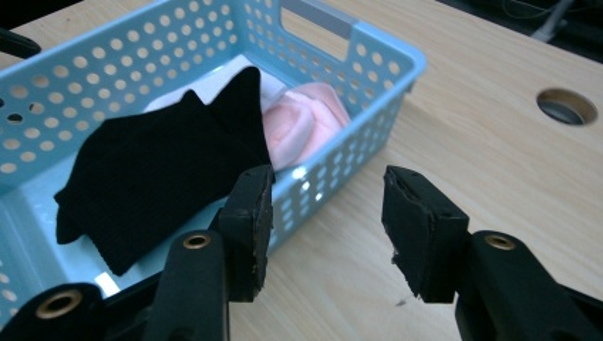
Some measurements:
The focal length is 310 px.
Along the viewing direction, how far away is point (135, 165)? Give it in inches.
Around 8 inches

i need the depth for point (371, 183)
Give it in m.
Around 0.24 metres

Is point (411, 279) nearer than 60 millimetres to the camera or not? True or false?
False

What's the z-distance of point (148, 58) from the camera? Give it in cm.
Around 27 centimetres

